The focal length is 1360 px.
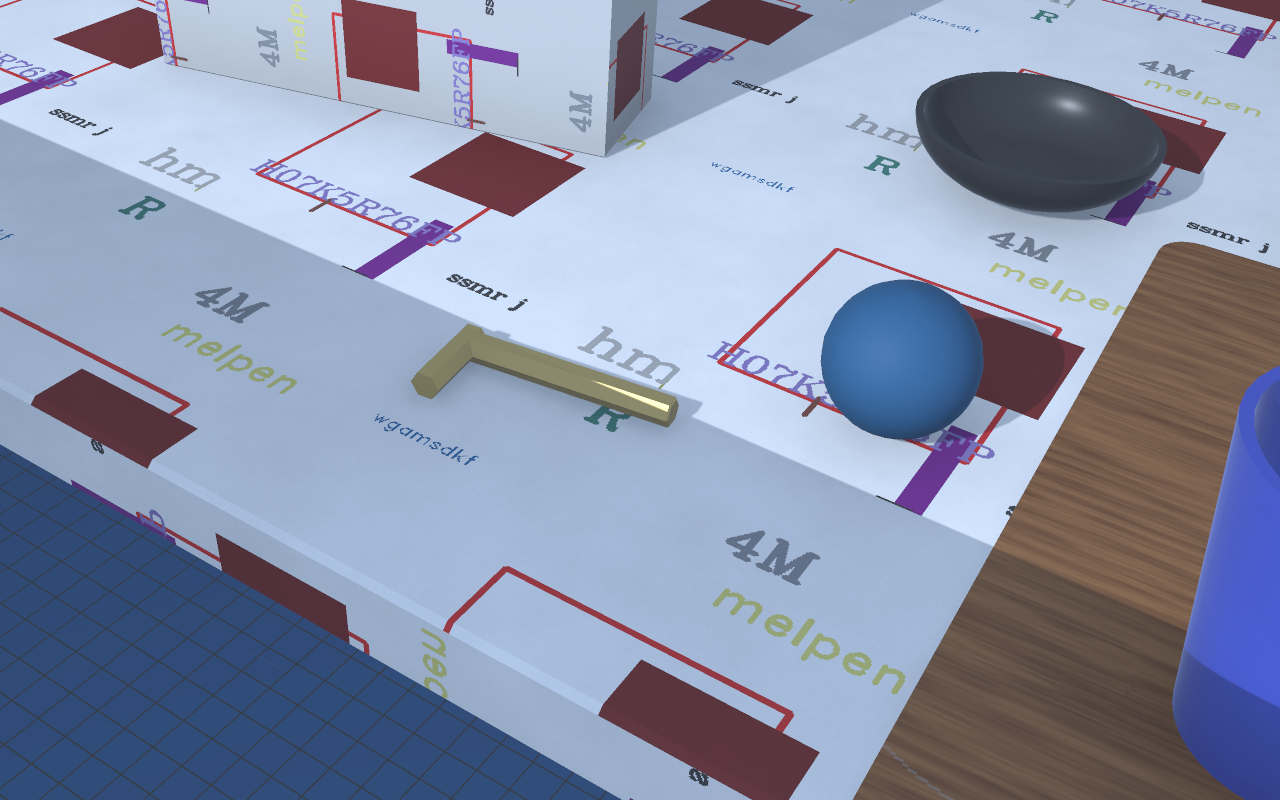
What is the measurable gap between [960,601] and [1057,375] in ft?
0.37

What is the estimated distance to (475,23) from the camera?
0.51 m

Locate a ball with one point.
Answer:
(902, 359)

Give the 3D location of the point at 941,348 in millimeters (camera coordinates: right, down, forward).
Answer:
(82, -14, 369)

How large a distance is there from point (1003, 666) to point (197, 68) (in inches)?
16.16

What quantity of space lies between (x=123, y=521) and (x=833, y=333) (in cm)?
98.6

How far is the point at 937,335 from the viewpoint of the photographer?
0.37 meters

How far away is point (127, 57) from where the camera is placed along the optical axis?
571mm

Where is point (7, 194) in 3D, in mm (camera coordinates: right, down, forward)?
(-222, -72, 478)

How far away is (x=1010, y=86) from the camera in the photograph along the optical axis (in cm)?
55.1

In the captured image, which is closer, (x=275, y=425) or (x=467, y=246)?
(x=275, y=425)

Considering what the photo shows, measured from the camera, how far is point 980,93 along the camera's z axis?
1.803 ft

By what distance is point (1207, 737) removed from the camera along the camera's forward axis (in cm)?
30.4

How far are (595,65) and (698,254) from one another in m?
0.09

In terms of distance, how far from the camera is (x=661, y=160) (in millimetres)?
526

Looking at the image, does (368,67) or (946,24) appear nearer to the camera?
(368,67)

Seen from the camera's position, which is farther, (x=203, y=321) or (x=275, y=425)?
(x=203, y=321)

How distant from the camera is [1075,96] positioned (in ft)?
1.79
